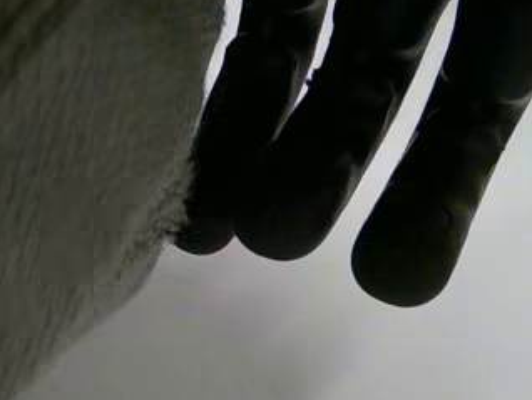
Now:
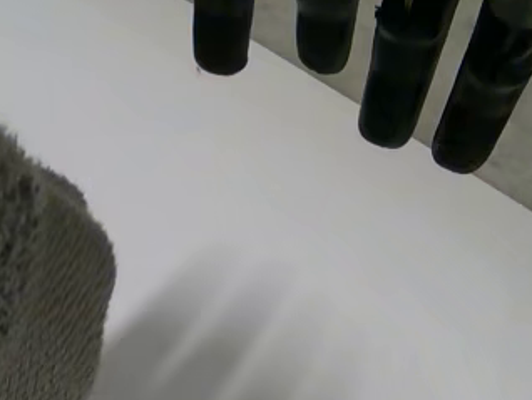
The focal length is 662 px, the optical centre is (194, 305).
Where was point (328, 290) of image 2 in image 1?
out of view
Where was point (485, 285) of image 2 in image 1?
out of view
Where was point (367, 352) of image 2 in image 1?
out of view
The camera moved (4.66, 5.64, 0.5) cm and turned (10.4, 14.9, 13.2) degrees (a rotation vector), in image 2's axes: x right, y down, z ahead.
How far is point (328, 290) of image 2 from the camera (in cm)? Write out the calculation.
Same point in image 1: out of view, so can't triangulate
Depth: about 34.7 cm
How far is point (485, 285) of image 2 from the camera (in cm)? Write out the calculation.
Same point in image 1: out of view, so can't triangulate
Depth: about 44.5 cm
